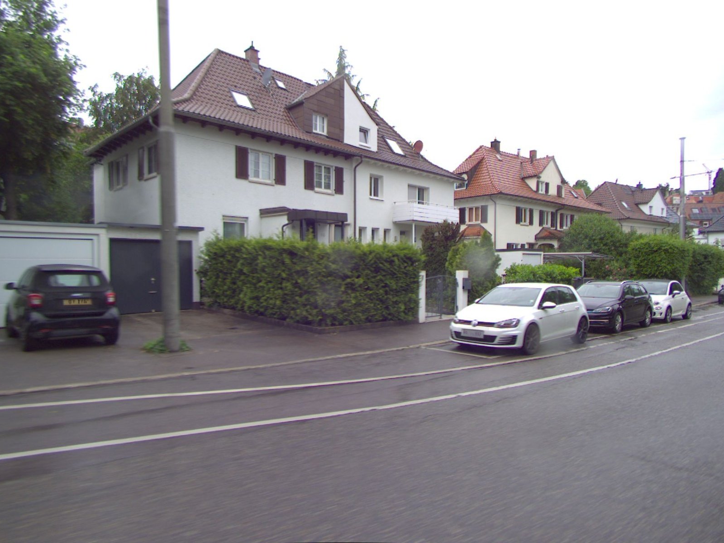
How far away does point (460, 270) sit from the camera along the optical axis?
49.2ft

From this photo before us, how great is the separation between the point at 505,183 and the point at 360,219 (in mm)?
17380

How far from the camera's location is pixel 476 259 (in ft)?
50.5

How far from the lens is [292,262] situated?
1175 cm

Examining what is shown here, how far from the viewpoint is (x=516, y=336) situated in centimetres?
923

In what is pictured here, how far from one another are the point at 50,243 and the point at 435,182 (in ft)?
72.5

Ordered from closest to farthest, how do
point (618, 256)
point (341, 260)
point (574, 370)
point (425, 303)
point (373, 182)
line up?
point (574, 370) → point (341, 260) → point (425, 303) → point (373, 182) → point (618, 256)

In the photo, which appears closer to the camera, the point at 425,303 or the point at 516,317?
the point at 516,317

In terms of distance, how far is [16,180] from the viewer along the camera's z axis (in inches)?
701

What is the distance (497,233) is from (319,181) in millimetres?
17541

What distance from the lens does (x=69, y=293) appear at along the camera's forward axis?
328 inches

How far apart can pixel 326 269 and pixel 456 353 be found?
12.5ft

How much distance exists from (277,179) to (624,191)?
51.8m

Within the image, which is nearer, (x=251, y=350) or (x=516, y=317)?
(x=251, y=350)

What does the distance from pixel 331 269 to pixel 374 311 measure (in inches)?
73.5

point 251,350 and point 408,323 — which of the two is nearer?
point 251,350

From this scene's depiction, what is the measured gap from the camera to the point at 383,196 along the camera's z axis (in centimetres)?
2486

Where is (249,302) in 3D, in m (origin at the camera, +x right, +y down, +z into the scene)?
(-3.31, 0.88, 12.91)

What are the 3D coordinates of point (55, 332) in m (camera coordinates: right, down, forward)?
(-5.76, 1.10, 8.13)

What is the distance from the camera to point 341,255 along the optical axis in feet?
38.1

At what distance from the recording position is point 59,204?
57.3ft

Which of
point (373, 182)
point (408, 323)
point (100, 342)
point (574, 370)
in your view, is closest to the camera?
point (574, 370)

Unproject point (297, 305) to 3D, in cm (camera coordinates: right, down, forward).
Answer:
(-168, 85, 1141)
